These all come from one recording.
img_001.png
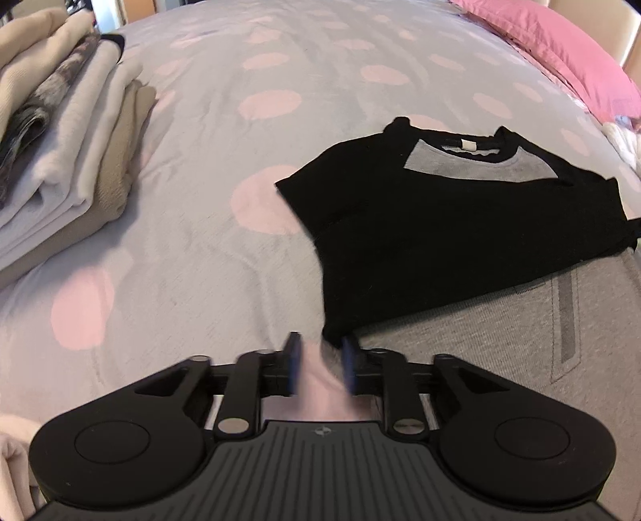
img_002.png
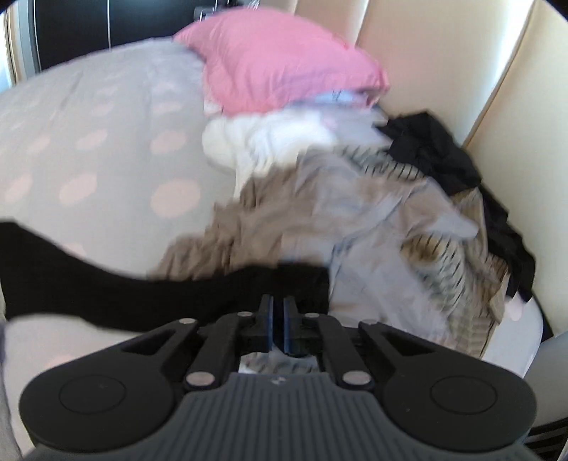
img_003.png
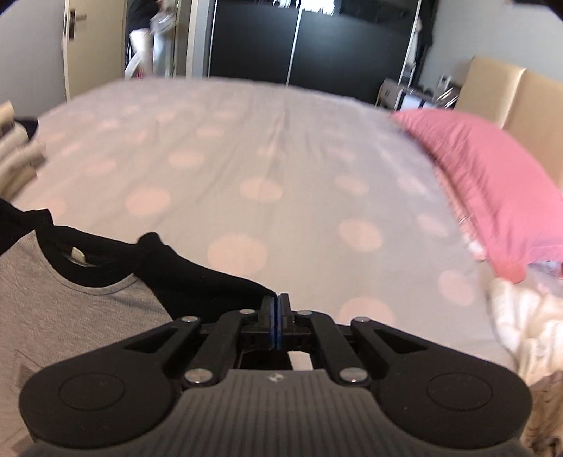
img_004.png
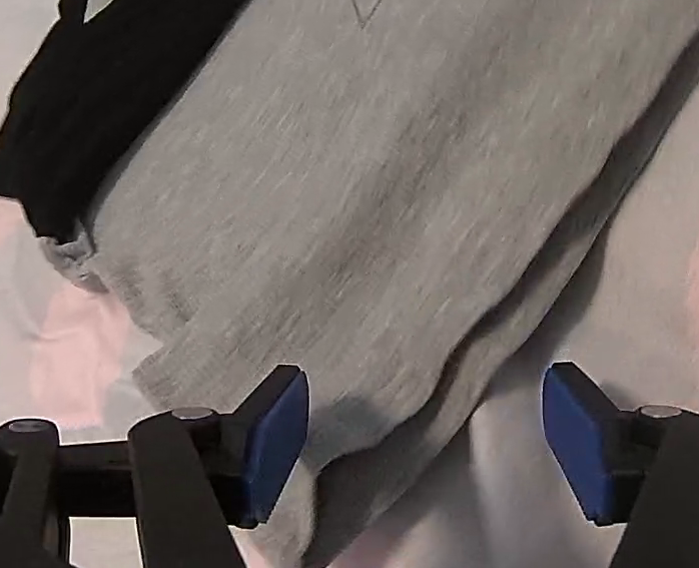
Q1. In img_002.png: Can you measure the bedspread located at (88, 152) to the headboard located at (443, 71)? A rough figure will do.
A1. 757mm.

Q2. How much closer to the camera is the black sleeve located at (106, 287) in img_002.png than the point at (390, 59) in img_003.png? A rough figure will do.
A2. 1345mm.

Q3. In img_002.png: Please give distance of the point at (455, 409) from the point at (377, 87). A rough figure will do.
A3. 741mm.

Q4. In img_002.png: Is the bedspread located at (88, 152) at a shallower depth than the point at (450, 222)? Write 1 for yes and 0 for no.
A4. 0

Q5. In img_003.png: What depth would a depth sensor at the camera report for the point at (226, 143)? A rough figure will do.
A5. 545mm.

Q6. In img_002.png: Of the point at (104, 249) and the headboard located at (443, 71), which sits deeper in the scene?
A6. The headboard located at (443, 71).

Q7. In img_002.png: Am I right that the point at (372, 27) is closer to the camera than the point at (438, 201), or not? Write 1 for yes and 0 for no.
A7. 0

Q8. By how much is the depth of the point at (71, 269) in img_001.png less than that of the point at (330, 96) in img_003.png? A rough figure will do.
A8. 931mm.

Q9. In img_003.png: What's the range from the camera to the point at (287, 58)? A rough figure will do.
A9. 1733mm.

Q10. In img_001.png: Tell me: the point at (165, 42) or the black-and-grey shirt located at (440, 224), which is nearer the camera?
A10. The black-and-grey shirt located at (440, 224).

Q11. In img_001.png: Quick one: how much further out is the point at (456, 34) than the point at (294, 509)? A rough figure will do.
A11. 527mm.

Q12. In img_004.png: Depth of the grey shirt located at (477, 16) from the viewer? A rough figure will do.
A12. 217mm.

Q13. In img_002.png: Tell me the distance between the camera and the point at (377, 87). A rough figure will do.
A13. 593mm.

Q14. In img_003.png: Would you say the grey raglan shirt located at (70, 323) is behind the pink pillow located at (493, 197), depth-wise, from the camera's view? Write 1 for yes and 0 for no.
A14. 0

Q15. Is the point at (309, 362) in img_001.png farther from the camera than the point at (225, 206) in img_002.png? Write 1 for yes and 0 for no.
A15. 0

